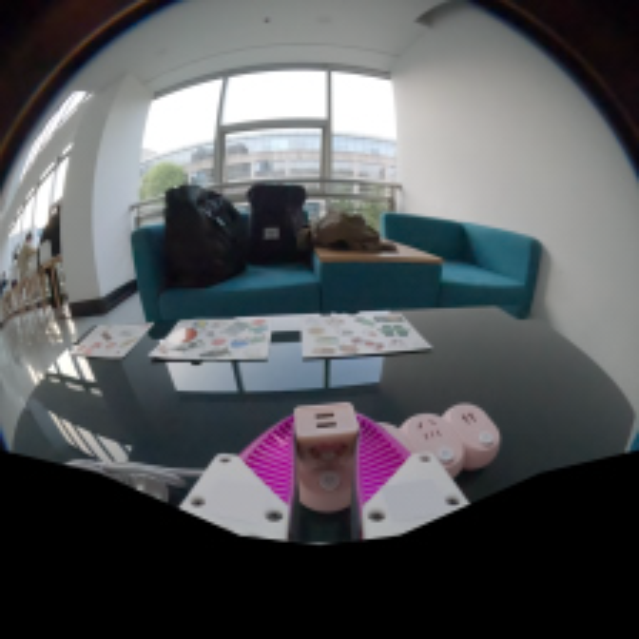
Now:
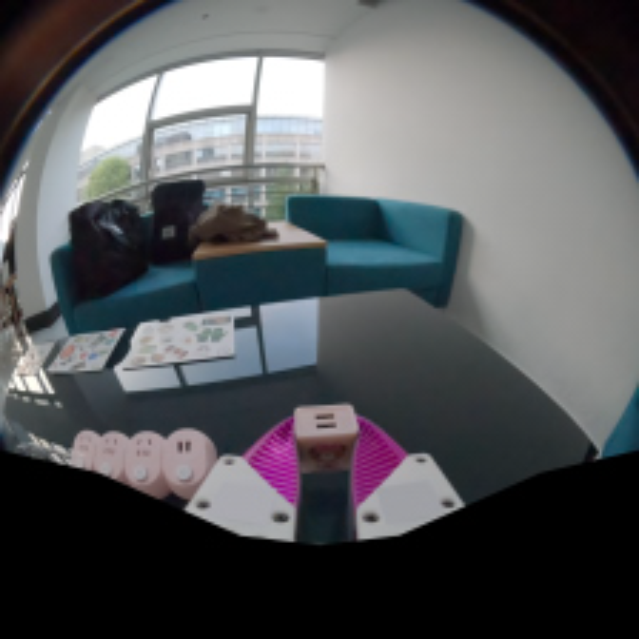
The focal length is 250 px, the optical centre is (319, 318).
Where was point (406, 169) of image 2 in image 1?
[488, 196]
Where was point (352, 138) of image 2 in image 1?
[430, 160]
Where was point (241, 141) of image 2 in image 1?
[314, 155]
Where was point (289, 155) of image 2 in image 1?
[366, 173]
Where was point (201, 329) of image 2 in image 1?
[378, 325]
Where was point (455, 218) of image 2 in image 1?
[535, 246]
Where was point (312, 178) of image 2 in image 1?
[389, 197]
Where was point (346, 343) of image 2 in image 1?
[507, 344]
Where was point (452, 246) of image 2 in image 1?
[533, 272]
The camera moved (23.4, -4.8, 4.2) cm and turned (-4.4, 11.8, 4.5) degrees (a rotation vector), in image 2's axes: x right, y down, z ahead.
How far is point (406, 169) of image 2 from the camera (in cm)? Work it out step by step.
In image 1: (488, 196)
Lens distortion: too large to triangulate
Estimated depth: about 125.7 cm
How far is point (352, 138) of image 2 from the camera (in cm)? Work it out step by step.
In image 1: (430, 160)
Lens distortion: too large to triangulate
Estimated depth: about 174.5 cm
